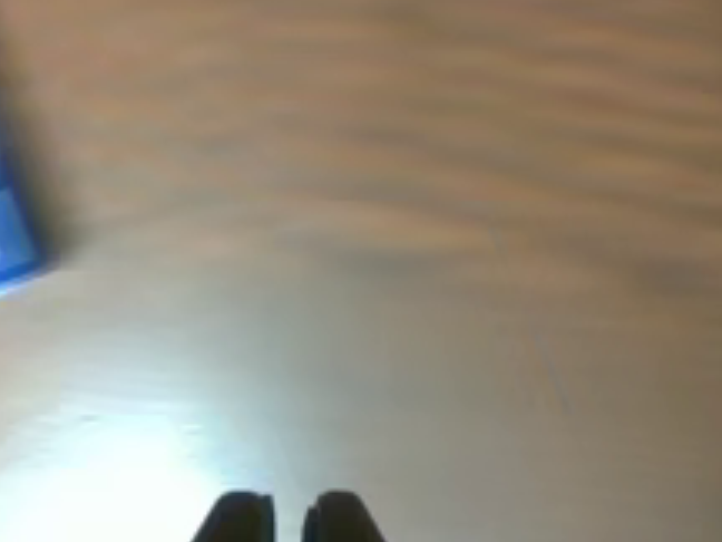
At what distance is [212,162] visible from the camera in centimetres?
30.3

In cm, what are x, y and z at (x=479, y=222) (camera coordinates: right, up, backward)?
(3.2, 1.4, -30.4)

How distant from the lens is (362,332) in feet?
1.014

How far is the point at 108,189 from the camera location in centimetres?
30.4

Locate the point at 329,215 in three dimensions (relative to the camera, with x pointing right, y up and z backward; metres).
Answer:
(-0.009, 0.016, -0.304)

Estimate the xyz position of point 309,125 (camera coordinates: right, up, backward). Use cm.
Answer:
(-1.5, 4.1, -30.1)

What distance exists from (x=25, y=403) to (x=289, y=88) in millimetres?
119

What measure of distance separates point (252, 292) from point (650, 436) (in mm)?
117

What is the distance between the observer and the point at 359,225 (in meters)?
0.305

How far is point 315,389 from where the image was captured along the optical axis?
31.2cm

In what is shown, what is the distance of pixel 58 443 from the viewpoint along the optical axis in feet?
1.034

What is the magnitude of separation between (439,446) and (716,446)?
0.249 ft

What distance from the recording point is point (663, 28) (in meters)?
0.295

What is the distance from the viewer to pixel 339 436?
0.313 meters

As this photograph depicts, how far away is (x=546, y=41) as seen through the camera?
0.972ft

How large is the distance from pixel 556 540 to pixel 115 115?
0.564 feet

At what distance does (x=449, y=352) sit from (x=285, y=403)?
4.8 cm

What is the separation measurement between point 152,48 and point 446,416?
13.2 centimetres
